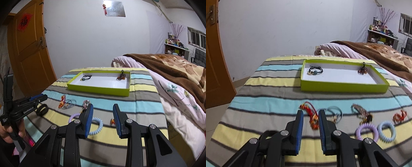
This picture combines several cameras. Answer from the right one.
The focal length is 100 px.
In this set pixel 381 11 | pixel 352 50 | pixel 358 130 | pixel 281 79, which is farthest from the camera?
pixel 381 11

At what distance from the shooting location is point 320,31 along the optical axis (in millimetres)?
1395

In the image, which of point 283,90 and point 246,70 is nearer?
point 283,90

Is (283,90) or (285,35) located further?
(285,35)

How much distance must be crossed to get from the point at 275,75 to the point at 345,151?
33.5 centimetres

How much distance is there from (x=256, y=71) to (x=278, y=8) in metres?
1.022

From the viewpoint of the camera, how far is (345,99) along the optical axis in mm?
252

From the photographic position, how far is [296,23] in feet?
3.812

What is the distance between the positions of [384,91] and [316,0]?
4.717 feet

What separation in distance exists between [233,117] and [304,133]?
17.0 cm

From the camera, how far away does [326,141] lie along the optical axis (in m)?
0.070

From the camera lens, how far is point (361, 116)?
205mm

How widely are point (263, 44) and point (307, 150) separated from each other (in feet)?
4.058

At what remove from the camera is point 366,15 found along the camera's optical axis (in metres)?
1.671

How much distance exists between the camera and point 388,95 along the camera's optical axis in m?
0.261

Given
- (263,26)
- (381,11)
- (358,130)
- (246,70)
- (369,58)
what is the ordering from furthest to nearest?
(381,11) → (246,70) → (263,26) → (369,58) → (358,130)

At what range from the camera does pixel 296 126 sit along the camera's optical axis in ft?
0.283

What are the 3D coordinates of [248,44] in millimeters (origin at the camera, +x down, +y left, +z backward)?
(-464, 702, -991)

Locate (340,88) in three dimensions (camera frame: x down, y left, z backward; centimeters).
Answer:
(1.3, -8.3, -26.5)

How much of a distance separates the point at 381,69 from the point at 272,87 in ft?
1.583

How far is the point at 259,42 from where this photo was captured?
41.48 inches

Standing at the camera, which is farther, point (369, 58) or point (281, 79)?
point (369, 58)

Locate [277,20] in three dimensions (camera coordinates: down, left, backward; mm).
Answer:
(-751, 379, -1019)
